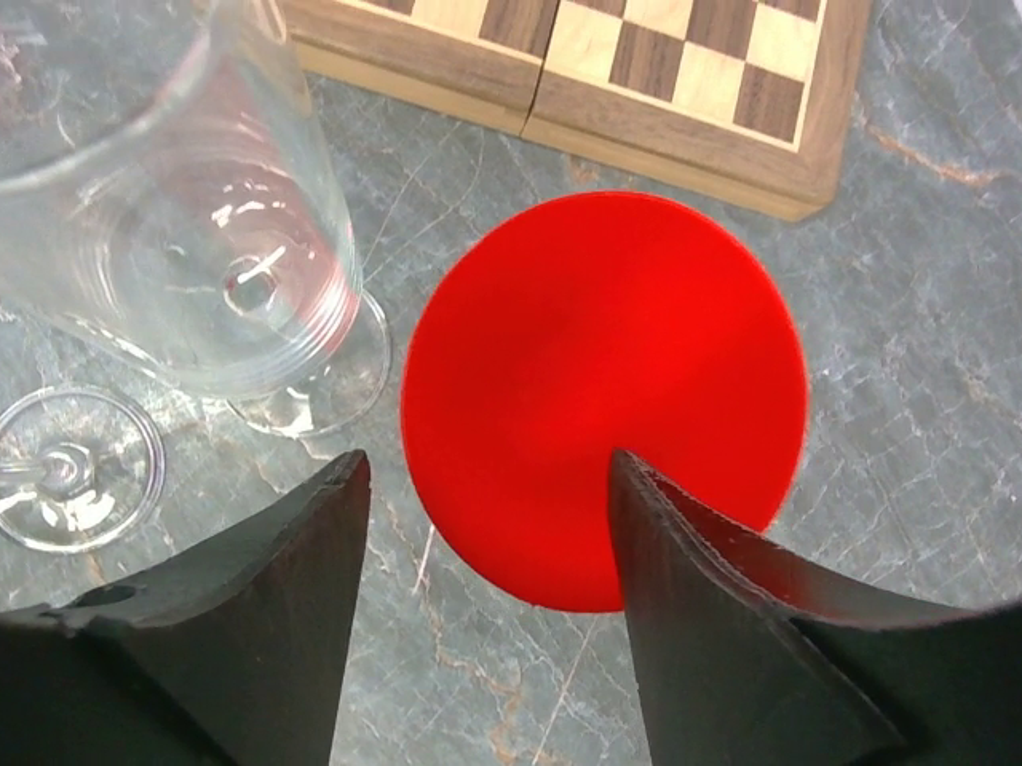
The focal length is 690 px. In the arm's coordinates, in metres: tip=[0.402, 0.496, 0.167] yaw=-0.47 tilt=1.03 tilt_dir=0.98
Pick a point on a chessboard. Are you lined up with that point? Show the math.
Chessboard: at (692, 91)
Where the gripper would land if lowered vertically: (481, 465)
Gap right in the picture: about 0.113 m
Gap up in the picture: about 0.165 m
Picture right, in the arm's axes = (cos(yaw), sin(yaw)) = (cos(-0.47), sin(-0.47)) = (0.892, -0.453)
Picture up, in the arm's axes = (-sin(yaw), cos(yaw)) = (0.453, 0.892)
Move = gap right * picture right + gap up * picture up = 0.113 * (0.892, -0.453) + 0.165 * (0.453, 0.892) = (0.176, 0.096) m
New position = tip + move = (0.402, 0.496) + (0.176, 0.096) = (0.578, 0.592) m
Length of the move = sqrt(0.176^2 + 0.096^2) = 0.200 m
Lined up (within 0.02 m)? 0.200 >= 0.02, so no
